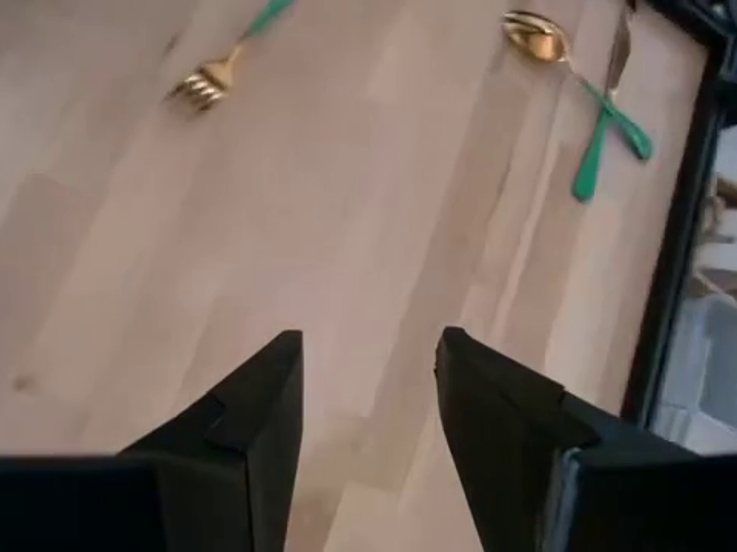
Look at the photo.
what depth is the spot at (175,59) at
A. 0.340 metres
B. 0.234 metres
A
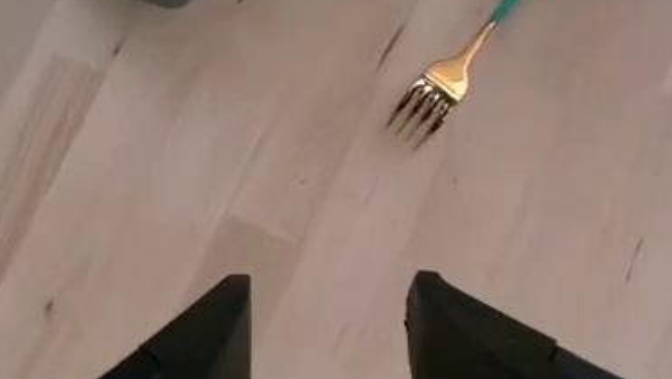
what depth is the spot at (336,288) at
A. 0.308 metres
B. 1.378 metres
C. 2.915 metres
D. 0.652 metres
A
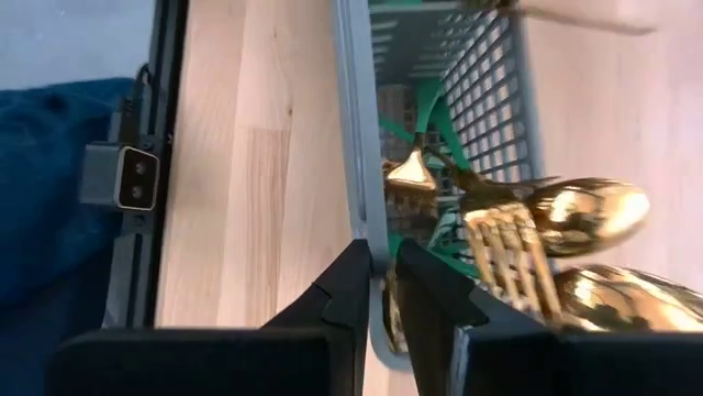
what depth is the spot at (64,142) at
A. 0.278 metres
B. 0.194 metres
A
